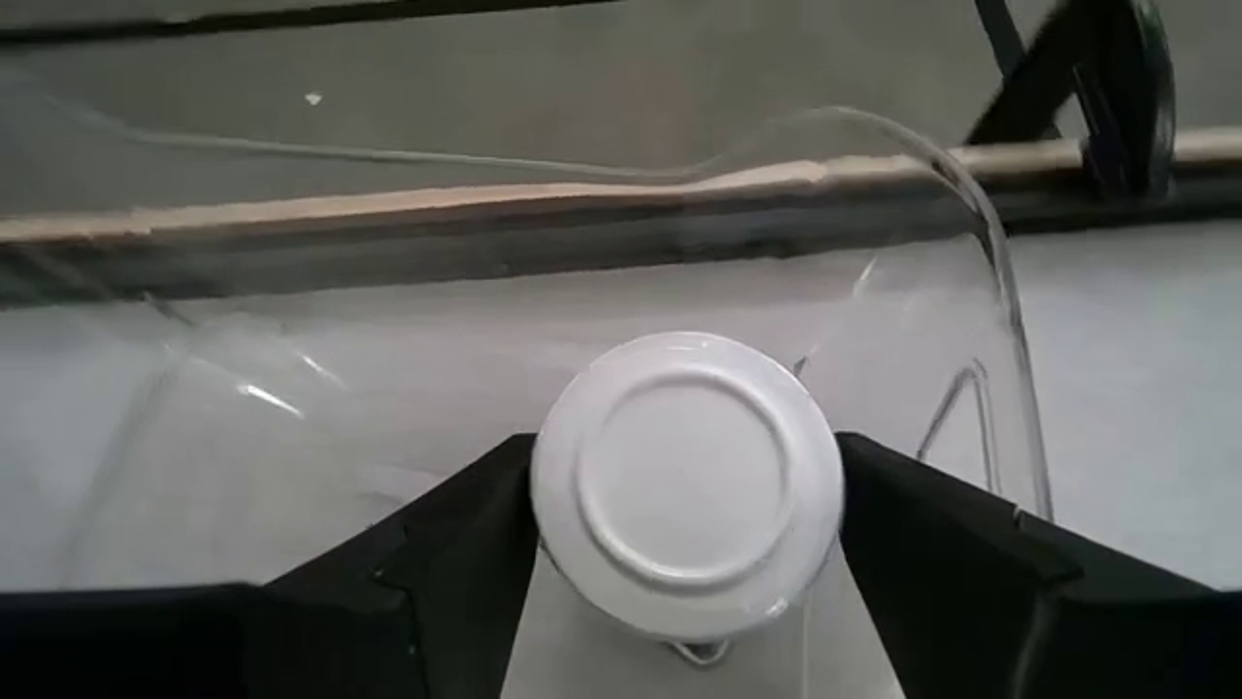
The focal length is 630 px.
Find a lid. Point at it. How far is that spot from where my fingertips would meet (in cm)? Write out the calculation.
Where the fingertips would meet: at (691, 458), depth ≈ 10.9 cm
Lid: at (687, 494), depth ≈ 8.9 cm
Ahead = object depth - fingertip depth = 8.9 - 10.9 = -2.0 cm
Right of the fingertips ≈ -0.2 cm
Down from the fingertips ≈ 0.2 cm
Distance = sqrt(ahead^2 + right^2 + down^2) = sqrt((-2.0)^2 + (-0.2)^2 + 0.2^2) = 2.0 cm
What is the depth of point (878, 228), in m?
0.229
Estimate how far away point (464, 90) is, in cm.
135.7
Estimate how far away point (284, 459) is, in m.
0.213
